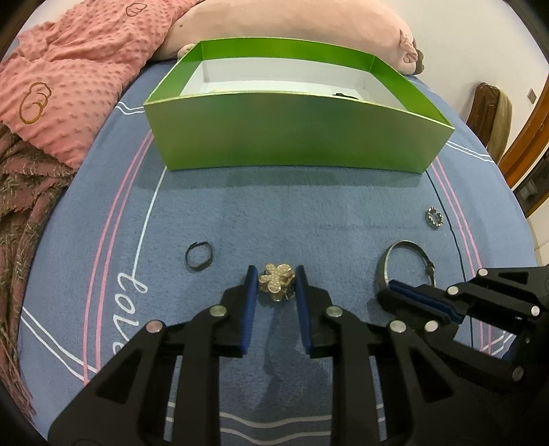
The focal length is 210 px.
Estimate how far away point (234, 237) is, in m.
0.146
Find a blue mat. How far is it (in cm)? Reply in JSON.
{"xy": [308, 213], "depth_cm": 16.0}
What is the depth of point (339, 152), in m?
0.170
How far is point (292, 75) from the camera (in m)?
0.270
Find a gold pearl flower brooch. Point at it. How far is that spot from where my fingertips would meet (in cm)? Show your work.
Where the fingertips would meet: at (274, 273), depth ≈ 13.1 cm
Gold pearl flower brooch: at (276, 281), depth ≈ 11.6 cm
Forward = object depth - fingertip depth = 11.6 - 13.1 = -1.5 cm
Right of the fingertips ≈ 0.1 cm
Down from the fingertips ≈ 0.1 cm
Total distance = sqrt(forward^2 + right^2 + down^2) = sqrt((-1.5)^2 + 0.1^2 + 0.1^2) = 1.5 cm
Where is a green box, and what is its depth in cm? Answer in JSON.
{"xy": [294, 137], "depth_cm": 15.4}
